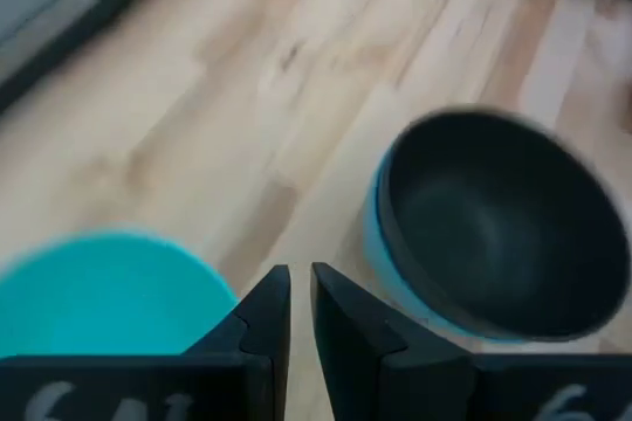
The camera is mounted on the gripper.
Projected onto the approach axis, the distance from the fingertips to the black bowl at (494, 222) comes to 162 millimeters.
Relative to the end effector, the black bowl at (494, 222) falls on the right.
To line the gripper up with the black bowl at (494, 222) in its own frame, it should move 159 millimeters to the right and 45 millimeters down.
